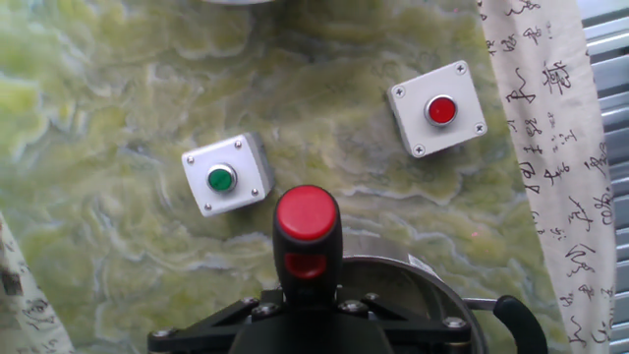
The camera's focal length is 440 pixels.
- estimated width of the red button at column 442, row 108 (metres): 0.03
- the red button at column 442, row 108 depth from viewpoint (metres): 0.41
